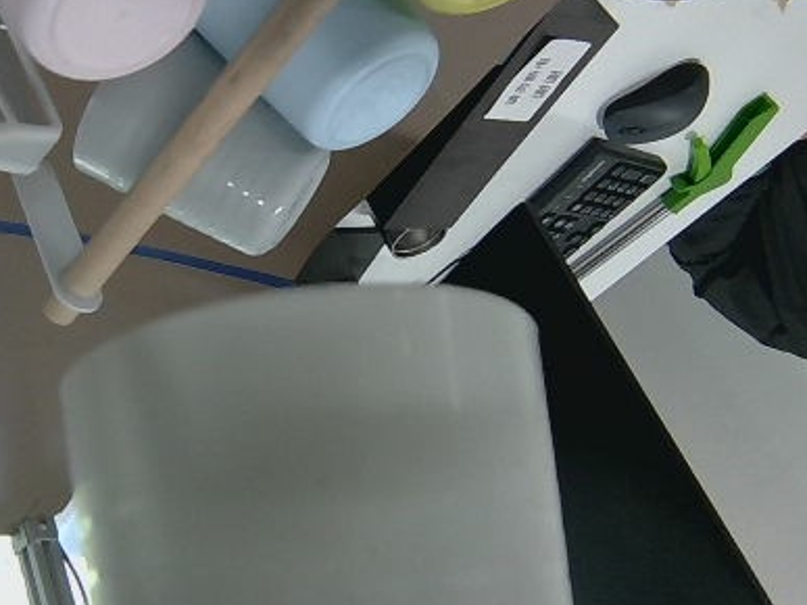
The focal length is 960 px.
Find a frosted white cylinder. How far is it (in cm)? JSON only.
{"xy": [315, 497], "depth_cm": 10.0}
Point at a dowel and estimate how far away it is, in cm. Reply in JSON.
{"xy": [247, 74], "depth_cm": 28.5}
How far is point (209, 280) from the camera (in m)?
0.70
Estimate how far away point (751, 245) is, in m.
1.47
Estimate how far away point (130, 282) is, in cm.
66.5
